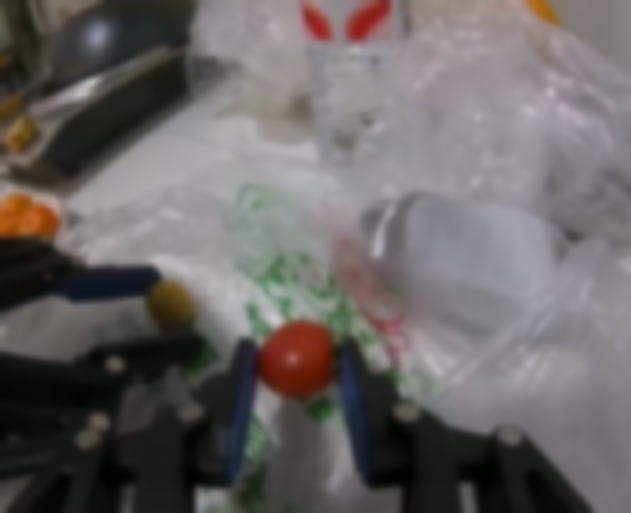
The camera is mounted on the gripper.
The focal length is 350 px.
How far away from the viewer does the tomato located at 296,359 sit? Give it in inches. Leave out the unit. 4.2
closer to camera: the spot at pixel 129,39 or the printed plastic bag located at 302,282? printed plastic bag located at 302,282
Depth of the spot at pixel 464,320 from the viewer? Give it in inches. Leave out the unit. 5.0
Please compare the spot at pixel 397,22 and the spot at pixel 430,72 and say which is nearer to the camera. spot at pixel 430,72
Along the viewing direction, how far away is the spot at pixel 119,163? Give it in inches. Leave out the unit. 12.9
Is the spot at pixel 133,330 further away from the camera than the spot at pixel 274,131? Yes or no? no
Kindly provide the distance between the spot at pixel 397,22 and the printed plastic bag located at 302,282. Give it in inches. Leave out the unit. 5.9
